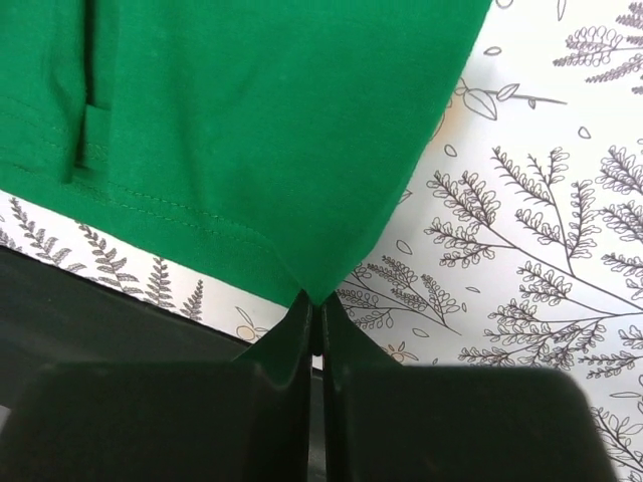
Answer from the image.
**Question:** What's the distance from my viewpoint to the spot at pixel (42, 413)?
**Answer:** 3.1 cm

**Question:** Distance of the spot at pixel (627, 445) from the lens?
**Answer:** 15.1 cm

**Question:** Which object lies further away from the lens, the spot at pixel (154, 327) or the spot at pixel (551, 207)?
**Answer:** The spot at pixel (154, 327)

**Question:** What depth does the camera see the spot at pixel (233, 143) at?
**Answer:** 13.3 cm

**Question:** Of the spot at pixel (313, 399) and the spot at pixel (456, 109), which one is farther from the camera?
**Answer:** The spot at pixel (456, 109)

